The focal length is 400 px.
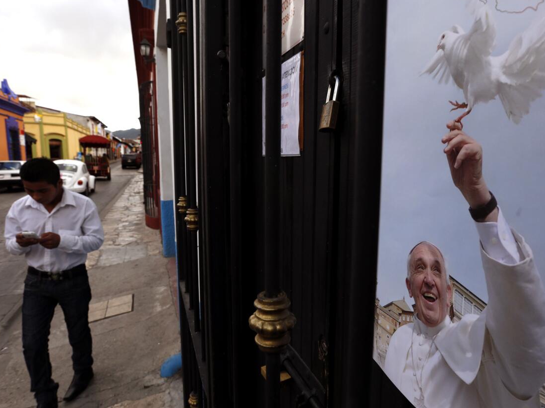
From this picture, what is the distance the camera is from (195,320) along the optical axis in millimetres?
1697

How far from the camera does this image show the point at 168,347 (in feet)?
13.0

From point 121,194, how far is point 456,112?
61.1ft

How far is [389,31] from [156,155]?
27.1ft

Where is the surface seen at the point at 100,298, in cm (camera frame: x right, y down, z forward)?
(-225, 125, 535)

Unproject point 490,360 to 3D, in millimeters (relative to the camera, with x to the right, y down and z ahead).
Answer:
(346, 249, 597)

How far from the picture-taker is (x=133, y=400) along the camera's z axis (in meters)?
3.23

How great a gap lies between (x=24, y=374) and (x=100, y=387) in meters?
0.82

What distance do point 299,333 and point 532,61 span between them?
934 millimetres

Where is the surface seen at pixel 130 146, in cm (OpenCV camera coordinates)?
(-2629, -1059, 7602)

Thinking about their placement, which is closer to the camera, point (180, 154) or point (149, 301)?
point (180, 154)

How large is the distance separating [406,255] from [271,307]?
27 cm

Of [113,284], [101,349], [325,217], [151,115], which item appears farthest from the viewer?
[151,115]

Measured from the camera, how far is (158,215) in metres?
9.12

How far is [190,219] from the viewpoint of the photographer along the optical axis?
4.88 ft

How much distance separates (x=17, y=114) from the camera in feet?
84.1

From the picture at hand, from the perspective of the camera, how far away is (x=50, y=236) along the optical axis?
2.98 m

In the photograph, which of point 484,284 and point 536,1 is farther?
point 484,284

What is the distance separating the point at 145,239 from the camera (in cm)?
844

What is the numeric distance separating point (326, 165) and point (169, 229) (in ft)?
20.4

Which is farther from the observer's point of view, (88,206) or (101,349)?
(101,349)

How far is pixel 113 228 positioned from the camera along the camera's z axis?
9908mm

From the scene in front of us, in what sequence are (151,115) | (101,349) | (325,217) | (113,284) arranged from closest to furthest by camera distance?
1. (325,217)
2. (101,349)
3. (113,284)
4. (151,115)
